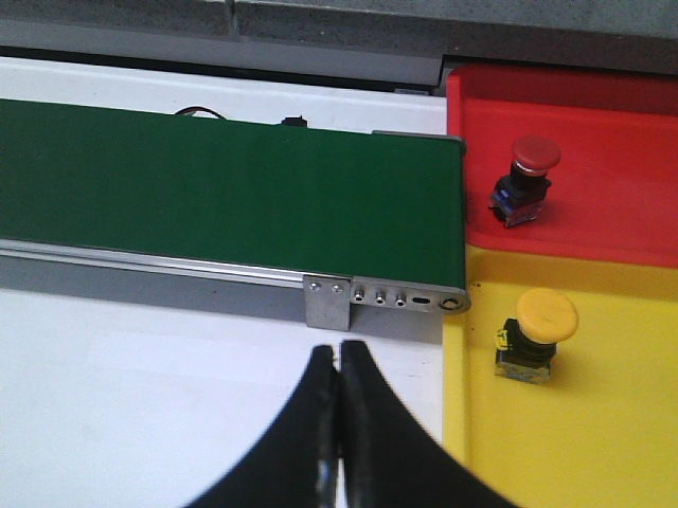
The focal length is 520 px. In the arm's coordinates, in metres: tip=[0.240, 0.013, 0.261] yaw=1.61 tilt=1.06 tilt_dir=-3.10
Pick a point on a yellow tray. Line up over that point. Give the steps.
Yellow tray: at (587, 438)
Where the gripper would land: below the picture
Gap right in the picture ≈ 0.154 m
Gap up in the picture ≈ 0.075 m
Picture right, in the arm's axes = (cos(yaw), sin(yaw)) = (cos(1.61), sin(1.61)) = (-0.039, 0.999)
Picture up, in the arm's axes = (-sin(yaw), cos(yaw)) = (-0.999, -0.039)
Move = gap right * picture right + gap up * picture up = 0.154 * (-0.039, 0.999) + 0.075 * (-0.999, -0.039) = (-0.081, 0.151) m
New position = tip + move = (0.240, 0.013) + (-0.081, 0.151) = (0.159, 0.164) m
Length of the move = sqrt((-0.081)^2 + 0.151^2) = 0.171 m
Lined up to begin with (within 0.02 m)? 0.171 >= 0.02, so no
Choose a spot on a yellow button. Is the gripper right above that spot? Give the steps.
Yellow button: at (547, 314)
Where the gripper would land: below the picture
Gap right in the picture ≈ 0.122 m
Gap up in the picture ≈ 0.124 m
Picture right, in the arm's axes = (cos(yaw), sin(yaw)) = (cos(1.61), sin(1.61)) = (-0.039, 0.999)
Picture up, in the arm's axes = (-sin(yaw), cos(yaw)) = (-0.999, -0.039)
Move = gap right * picture right + gap up * picture up = 0.122 * (-0.039, 0.999) + 0.124 * (-0.999, -0.039) = (-0.129, 0.117) m
New position = tip + move = (0.240, 0.013) + (-0.129, 0.117) = (0.111, 0.130) m
Length of the move = sqrt((-0.129)^2 + 0.117^2) = 0.174 m
Lined up (within 0.02 m)? 0.174 >= 0.02, so no
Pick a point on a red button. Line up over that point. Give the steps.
Red button: at (535, 152)
Where the gripper would land: below the picture
Gap right in the picture ≈ 0.150 m
Gap up in the picture ≈ 0.269 m
Picture right, in the arm's axes = (cos(yaw), sin(yaw)) = (cos(1.61), sin(1.61)) = (-0.039, 0.999)
Picture up, in the arm's axes = (-sin(yaw), cos(yaw)) = (-0.999, -0.039)
Move = gap right * picture right + gap up * picture up = 0.150 * (-0.039, 0.999) + 0.269 * (-0.999, -0.039) = (-0.275, 0.139) m
New position = tip + move = (0.240, 0.013) + (-0.275, 0.139) = (-0.035, 0.152) m
Length of the move = sqrt((-0.275)^2 + 0.139^2) = 0.308 m
Lined up to begin with (within 0.02 m)? 0.308 >= 0.02, so no
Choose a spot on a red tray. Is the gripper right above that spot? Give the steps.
Red tray: at (610, 211)
Where the gripper would land: below the picture
Gap right in the picture ≈ 0.237 m
Gap up in the picture ≈ 0.276 m
Picture right, in the arm's axes = (cos(yaw), sin(yaw)) = (cos(1.61), sin(1.61)) = (-0.039, 0.999)
Picture up, in the arm's axes = (-sin(yaw), cos(yaw)) = (-0.999, -0.039)
Move = gap right * picture right + gap up * picture up = 0.237 * (-0.039, 0.999) + 0.276 * (-0.999, -0.039) = (-0.285, 0.226) m
New position = tip + move = (0.240, 0.013) + (-0.285, 0.226) = (-0.045, 0.239) m
Length of the move = sqrt((-0.285)^2 + 0.226^2) = 0.364 m
Lined up (within 0.02 m)? 0.364 >= 0.02, so no
